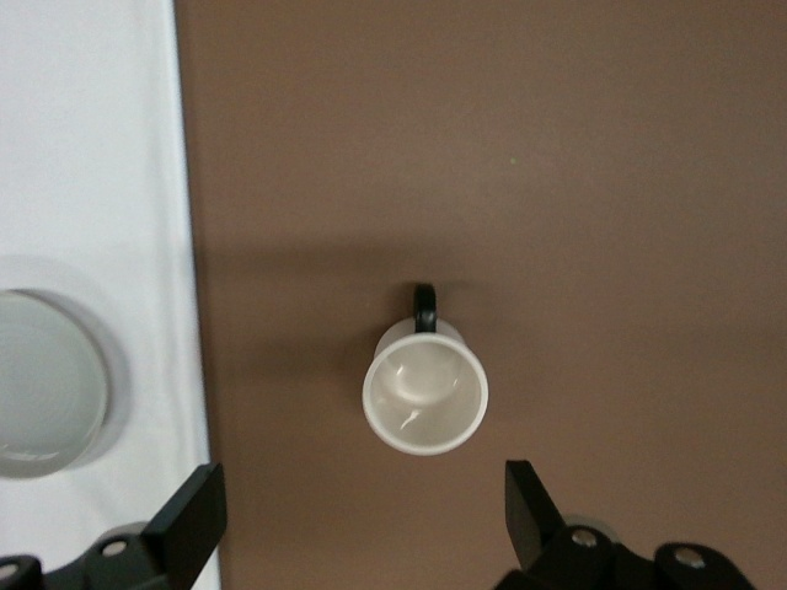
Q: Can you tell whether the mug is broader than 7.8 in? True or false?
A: false
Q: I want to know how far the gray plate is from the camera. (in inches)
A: 17.7 in
